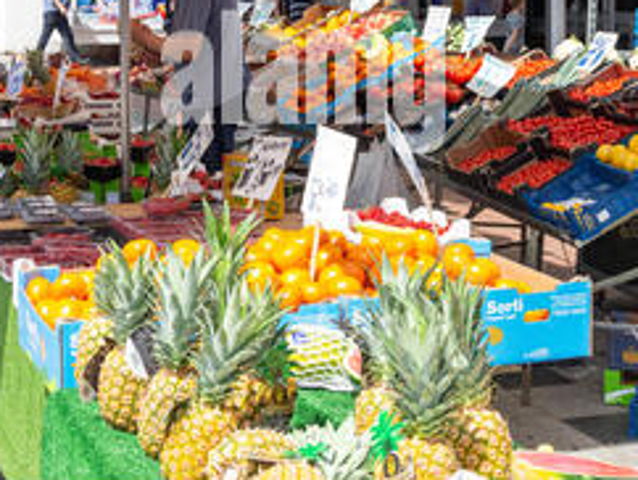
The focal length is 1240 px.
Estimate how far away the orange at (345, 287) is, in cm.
357.4
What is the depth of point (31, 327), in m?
3.336
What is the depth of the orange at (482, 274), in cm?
375.0
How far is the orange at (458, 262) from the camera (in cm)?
382.6
